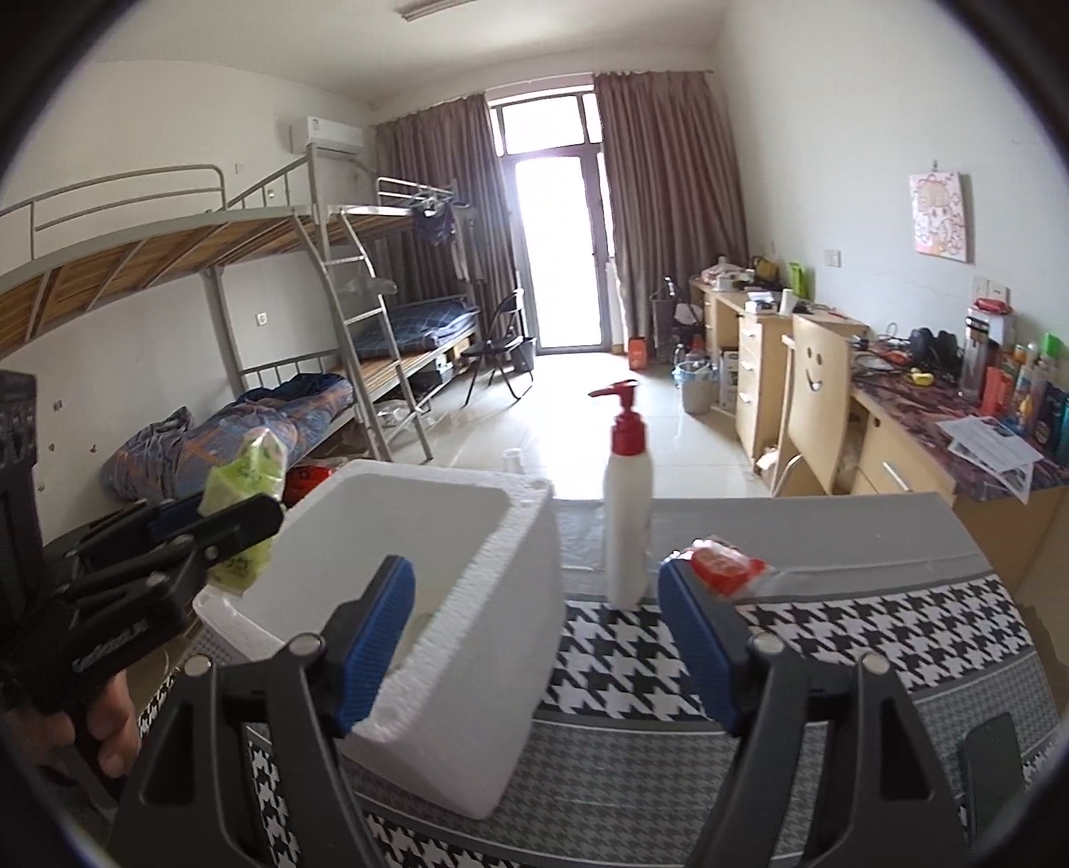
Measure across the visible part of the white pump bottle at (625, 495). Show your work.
Real size: about 3.8 cm
Edges: (603, 497), (653, 493)
Size in pixels = sqrt((653 - 603)^2 + (497 - 493)^2) = 50 px
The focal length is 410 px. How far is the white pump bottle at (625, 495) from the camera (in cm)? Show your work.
Distance from the camera = focal length * real size / size in pixels = 410 * 3.8 / 50 = 31.2 cm
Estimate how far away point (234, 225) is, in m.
1.14
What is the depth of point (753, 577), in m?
0.32
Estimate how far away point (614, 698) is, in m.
0.26
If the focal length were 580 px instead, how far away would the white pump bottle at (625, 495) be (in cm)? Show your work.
Distance from the camera = focal length * real size / size in pixels = 580 * 3.8 / 50 = 44.1 cm
